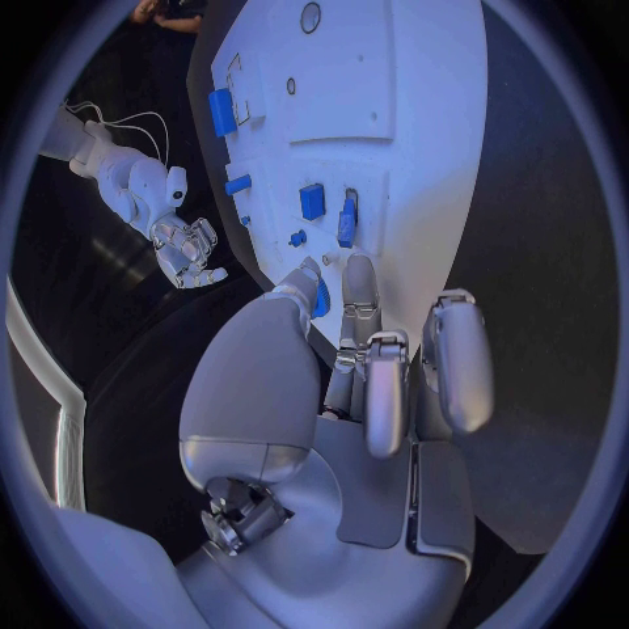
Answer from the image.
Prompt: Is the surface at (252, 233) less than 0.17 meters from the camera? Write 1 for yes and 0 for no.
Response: 0

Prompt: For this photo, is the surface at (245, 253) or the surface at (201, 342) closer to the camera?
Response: surface at (245, 253)

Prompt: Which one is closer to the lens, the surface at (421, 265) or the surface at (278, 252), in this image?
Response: surface at (421, 265)

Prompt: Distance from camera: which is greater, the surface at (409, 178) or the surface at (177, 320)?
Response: surface at (177, 320)

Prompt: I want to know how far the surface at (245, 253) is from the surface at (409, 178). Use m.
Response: 0.504

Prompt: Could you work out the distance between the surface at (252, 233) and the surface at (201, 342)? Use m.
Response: 0.681

